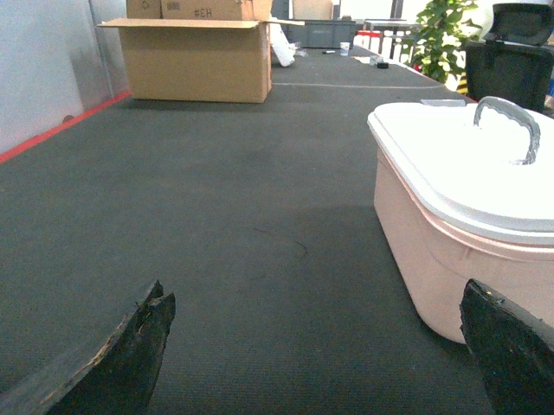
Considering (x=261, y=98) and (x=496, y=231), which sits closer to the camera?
(x=496, y=231)

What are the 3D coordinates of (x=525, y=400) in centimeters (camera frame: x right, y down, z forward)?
(5.2, 4.1, 7.7)

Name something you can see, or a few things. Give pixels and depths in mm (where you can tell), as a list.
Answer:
- dark grey woven tabletop [243,199]: 597 mm
- brown cardboard carton [197,59]

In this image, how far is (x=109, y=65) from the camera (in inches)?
47.40

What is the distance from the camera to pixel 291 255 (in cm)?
46.5

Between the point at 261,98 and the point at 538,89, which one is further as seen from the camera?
the point at 538,89

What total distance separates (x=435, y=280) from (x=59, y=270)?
43.5cm

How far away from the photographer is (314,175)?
68.5 cm

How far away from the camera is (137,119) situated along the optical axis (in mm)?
990

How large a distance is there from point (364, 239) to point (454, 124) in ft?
0.617

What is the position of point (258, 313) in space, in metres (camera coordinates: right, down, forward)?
(-0.030, 0.106, 0.379)

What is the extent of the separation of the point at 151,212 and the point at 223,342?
29.0 centimetres

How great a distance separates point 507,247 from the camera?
0.800 ft

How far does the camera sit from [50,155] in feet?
2.505

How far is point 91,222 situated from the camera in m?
0.527

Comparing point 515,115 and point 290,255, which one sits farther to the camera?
point 290,255

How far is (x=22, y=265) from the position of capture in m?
0.439

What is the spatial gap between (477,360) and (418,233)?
26.7cm
